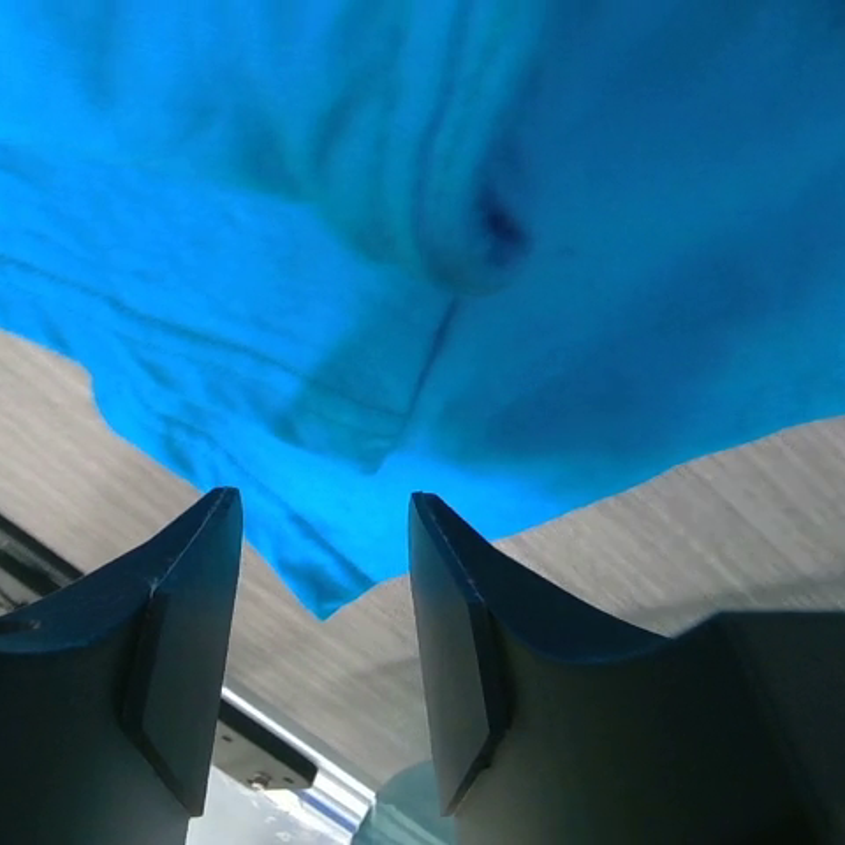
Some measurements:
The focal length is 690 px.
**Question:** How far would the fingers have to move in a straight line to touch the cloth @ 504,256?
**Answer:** 64 millimetres

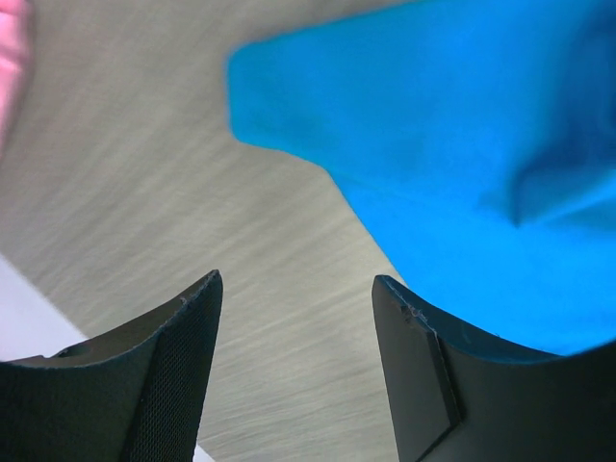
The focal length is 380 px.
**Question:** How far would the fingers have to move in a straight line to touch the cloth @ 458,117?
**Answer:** 121 millimetres

